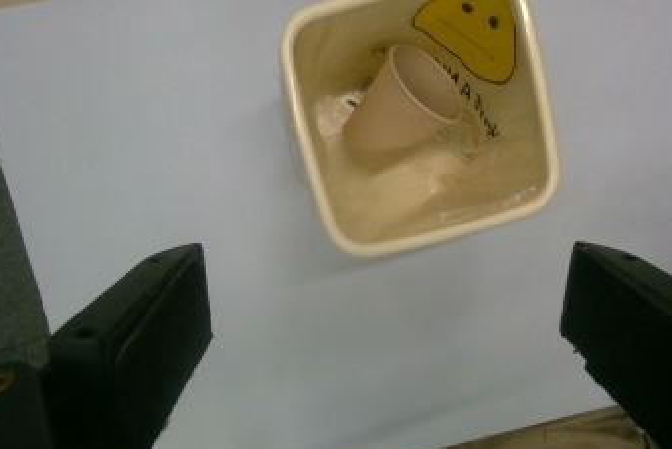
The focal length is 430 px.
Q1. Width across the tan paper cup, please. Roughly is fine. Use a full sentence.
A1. The estimated width of the tan paper cup is 62 millimetres.

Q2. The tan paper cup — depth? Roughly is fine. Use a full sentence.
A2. From the lens, the tan paper cup is about 304 millimetres away.

